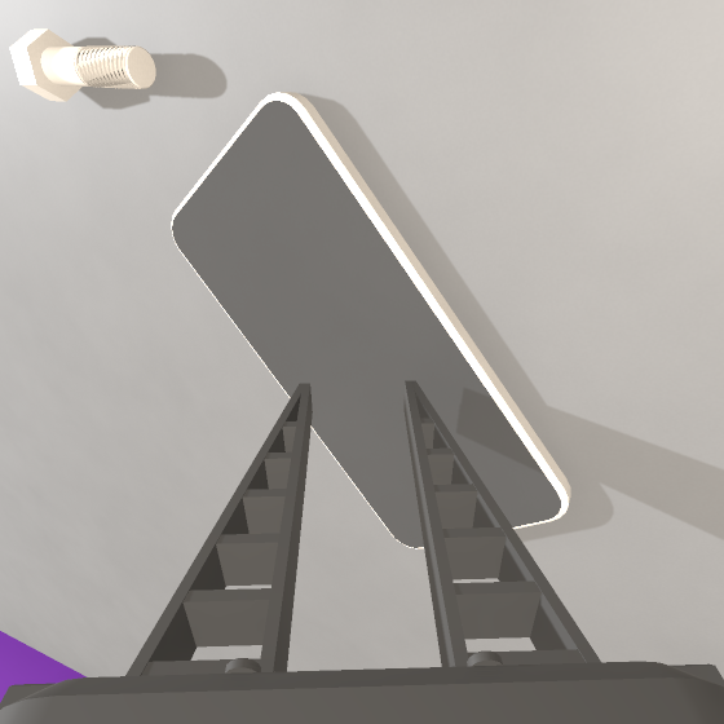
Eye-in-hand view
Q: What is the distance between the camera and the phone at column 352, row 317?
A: 16.8 cm
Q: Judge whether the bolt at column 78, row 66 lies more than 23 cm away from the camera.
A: no
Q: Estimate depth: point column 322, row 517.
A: 23.8 cm
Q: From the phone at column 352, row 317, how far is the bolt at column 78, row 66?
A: 11.9 cm
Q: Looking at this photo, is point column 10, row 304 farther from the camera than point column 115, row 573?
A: no
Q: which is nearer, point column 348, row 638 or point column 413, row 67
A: point column 413, row 67
